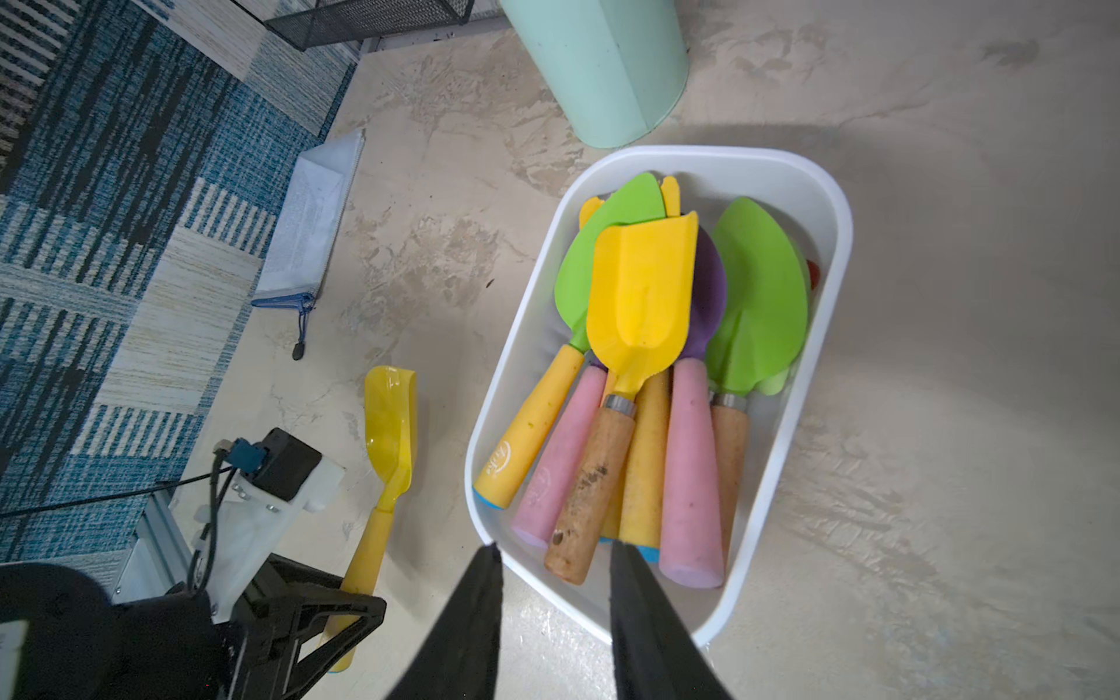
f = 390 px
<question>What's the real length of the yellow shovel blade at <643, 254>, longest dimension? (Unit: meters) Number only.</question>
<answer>0.099</answer>
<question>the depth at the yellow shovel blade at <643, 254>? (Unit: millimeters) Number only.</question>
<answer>237</answer>
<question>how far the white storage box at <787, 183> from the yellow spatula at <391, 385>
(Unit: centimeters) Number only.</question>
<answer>30.0</answer>
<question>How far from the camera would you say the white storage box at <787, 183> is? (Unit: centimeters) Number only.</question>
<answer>21.2</answer>
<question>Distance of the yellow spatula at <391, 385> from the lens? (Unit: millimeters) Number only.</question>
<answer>319</answer>
